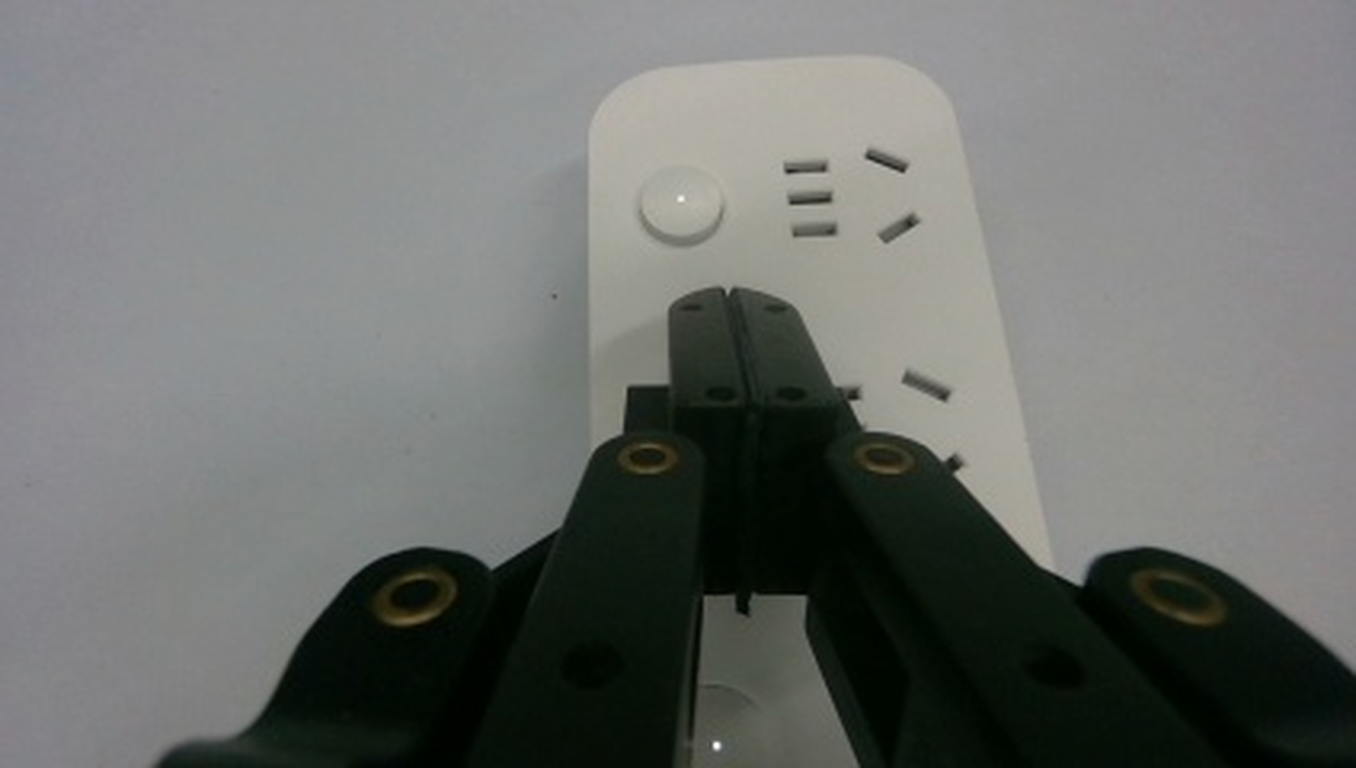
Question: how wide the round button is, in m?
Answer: 0.014m

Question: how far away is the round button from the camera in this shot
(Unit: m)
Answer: 0.125m

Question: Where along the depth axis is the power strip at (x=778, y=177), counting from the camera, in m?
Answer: 0.127m

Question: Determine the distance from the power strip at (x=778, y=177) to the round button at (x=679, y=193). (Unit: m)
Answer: 0.019m

